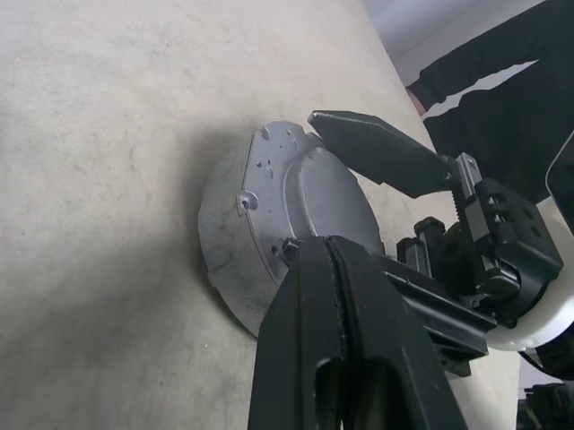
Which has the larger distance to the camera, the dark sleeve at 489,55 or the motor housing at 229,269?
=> The dark sleeve
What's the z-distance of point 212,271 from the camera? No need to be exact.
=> 11 centimeters
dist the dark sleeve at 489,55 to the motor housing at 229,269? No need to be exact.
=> 97 centimeters
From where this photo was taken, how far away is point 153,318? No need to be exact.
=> 10 centimeters
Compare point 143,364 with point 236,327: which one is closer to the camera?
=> Point 143,364
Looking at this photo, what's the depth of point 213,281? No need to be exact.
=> 11 centimeters
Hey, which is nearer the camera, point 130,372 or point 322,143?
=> Point 130,372
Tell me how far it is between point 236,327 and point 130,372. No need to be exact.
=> 4 centimeters
